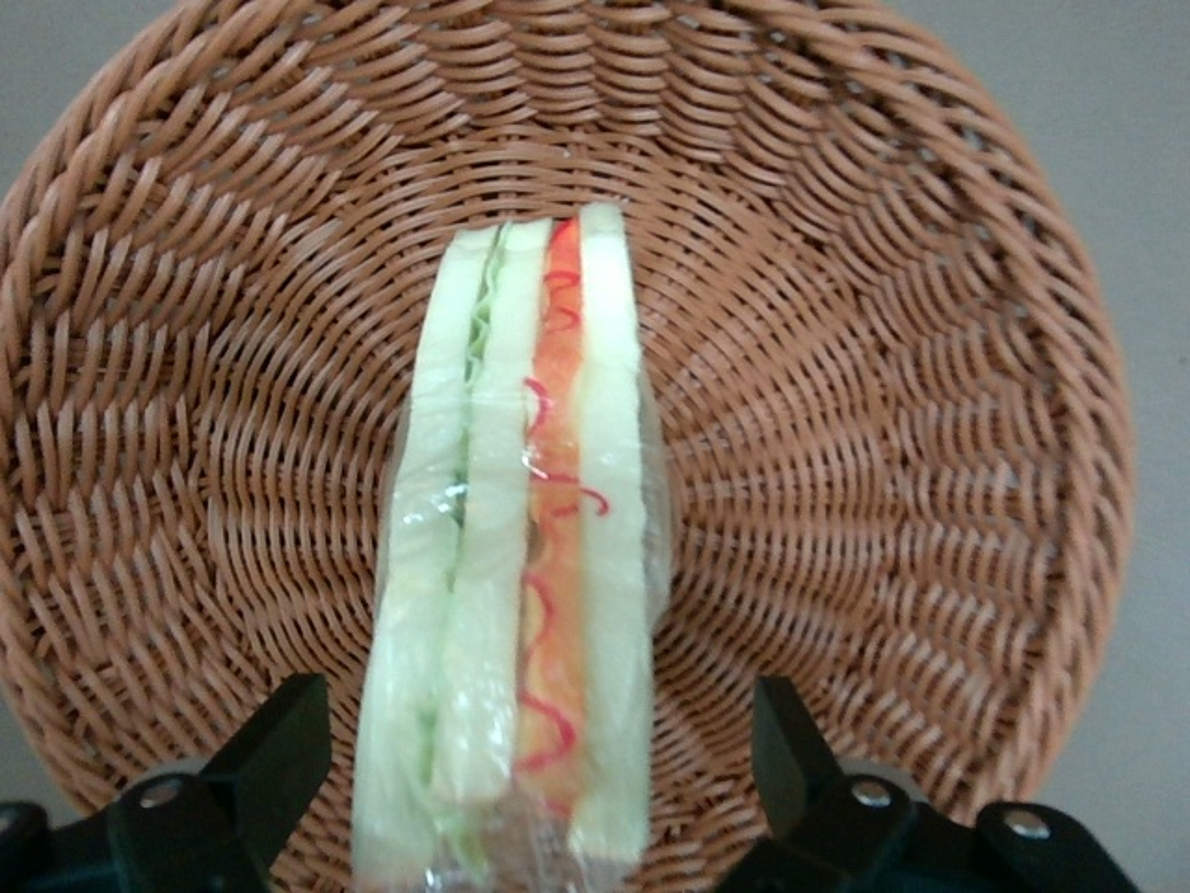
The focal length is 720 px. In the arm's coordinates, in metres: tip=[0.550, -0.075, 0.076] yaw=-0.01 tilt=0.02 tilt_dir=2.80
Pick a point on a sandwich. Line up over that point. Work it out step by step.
Sandwich: pixel (517, 559)
Going straight down, the gripper lands at: (546, 687)
Offset right in the picture ~ -0.001 m
Offset up in the picture ~ 0.038 m
Picture right, in the arm's axes = (cos(yaw), sin(yaw)) = (cos(-0.01), sin(-0.01)) = (1.000, -0.010)
Picture up, in the arm's axes = (-sin(yaw), cos(yaw)) = (0.010, 1.000)
Move = offset right * picture right + offset up * picture up = -0.001 * (1.000, -0.010) + 0.038 * (0.010, 1.000) = (-0.001, 0.038) m
New position = tip + move = (0.550, -0.075) + (-0.001, 0.038) = (0.549, -0.037) m
Distance to move = sqrt((-0.001)**2 + 0.038**2) = 0.038 m
Lined up before the move (within 0.02 m)? 0.038 >= 0.02, so no
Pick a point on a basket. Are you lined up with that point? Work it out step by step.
Basket: pixel (893, 373)
Going straight down, the gripper lands at: (546, 687)
Offset right in the picture ~ 0.099 m
Offset up in the picture ~ 0.067 m
Picture right, in the arm's axes = (cos(yaw), sin(yaw)) = (cos(-0.01), sin(-0.01)) = (1.000, -0.010)
Picture up, in the arm's axes = (-sin(yaw), cos(yaw)) = (0.010, 1.000)
Move = offset right * picture right + offset up * picture up = 0.099 * (1.000, -0.010) + 0.067 * (0.010, 1.000) = (0.100, 0.066) m
New position = tip + move = (0.550, -0.075) + (0.100, 0.066) = (0.650, -0.009) m
Distance to move = sqrt(0.100**2 + 0.066**2) = 0.120 m
Lined up (within 0.02 m)? 0.120 >= 0.02, so no
